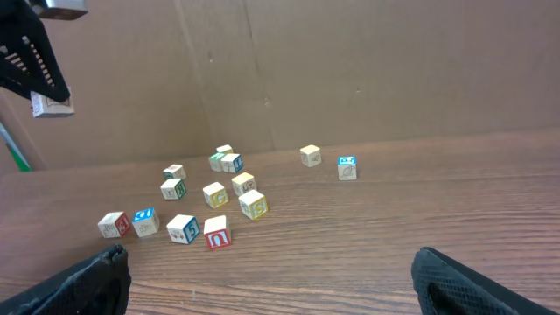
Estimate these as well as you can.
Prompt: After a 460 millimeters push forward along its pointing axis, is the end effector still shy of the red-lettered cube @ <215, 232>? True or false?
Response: False.

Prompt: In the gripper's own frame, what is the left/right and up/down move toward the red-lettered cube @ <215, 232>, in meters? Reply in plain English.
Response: To center the red-lettered cube @ <215, 232> on the tool axis, the gripper moves 0.083 meters left and 0.175 meters down.

